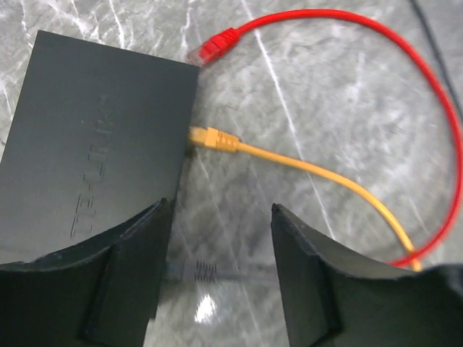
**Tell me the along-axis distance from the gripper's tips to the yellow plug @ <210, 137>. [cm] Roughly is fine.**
6 centimeters

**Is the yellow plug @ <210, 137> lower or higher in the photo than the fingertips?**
higher

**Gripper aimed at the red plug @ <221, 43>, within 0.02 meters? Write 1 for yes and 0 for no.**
0

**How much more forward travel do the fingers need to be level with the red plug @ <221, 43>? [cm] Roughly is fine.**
12 centimeters

